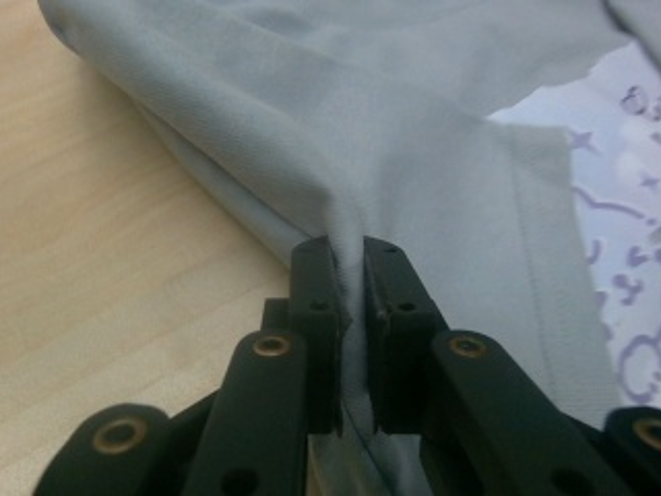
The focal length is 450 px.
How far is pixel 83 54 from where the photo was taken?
0.338ft

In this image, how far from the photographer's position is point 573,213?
140 mm

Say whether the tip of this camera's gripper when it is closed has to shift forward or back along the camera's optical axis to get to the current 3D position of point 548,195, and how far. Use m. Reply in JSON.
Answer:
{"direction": "forward", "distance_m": 0.027}

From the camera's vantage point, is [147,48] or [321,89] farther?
[321,89]

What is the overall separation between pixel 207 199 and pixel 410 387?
0.270ft

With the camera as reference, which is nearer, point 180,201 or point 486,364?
point 486,364

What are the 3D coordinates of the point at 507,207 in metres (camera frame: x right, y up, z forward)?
(0.051, 0.012, 0.134)

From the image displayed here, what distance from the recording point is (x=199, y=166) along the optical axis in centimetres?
12.3

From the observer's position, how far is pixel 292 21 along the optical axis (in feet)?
0.543

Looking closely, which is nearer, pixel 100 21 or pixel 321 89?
pixel 100 21

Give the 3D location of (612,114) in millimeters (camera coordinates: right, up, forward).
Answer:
(104, 49, 171)

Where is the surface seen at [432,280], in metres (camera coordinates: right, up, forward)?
(0.025, -0.008, 0.113)

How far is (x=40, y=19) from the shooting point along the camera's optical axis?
0.154m

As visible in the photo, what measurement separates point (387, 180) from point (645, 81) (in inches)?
5.17

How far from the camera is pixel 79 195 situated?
0.415 ft

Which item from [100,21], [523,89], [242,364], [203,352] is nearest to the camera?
[242,364]

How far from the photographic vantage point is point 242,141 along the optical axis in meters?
0.102

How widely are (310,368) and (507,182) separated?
3.76 inches

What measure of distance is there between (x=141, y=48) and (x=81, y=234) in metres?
0.056

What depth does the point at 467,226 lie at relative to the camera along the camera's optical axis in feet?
0.417

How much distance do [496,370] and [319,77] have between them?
11.4cm

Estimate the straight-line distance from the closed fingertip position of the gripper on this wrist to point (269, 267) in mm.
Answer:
19

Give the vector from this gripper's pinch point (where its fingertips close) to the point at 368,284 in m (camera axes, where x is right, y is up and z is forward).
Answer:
(0.005, 0.000, -0.023)

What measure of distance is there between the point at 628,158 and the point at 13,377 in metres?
0.199

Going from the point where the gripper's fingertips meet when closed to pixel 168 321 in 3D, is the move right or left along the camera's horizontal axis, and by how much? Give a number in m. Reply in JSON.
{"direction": "left", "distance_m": 0.045}

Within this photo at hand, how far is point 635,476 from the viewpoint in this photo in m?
0.055

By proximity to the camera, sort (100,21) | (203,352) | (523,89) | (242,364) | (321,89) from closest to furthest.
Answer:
(242,364), (100,21), (203,352), (321,89), (523,89)
